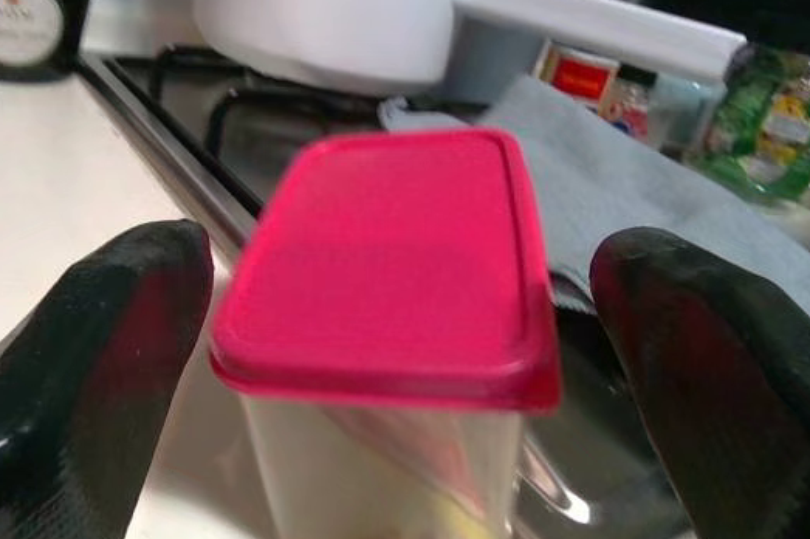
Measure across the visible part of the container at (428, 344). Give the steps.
Actual span ≈ 6.1 cm
Edge pixels: (209, 344), (558, 344)
Span in the image = 558 − 209 = 349 px
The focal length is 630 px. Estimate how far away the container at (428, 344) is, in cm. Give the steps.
Depth = focal length × actual span ÷ span in the image = 630 × 6.1 ÷ 349 = 11.0 cm
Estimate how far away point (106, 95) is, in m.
0.412
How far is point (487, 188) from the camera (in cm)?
15.2
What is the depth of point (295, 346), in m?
0.112
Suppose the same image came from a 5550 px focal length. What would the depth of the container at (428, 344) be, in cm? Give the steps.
Depth = focal length × actual span ÷ span in the image = 5550 × 6.1 ÷ 349 = 97.0 cm
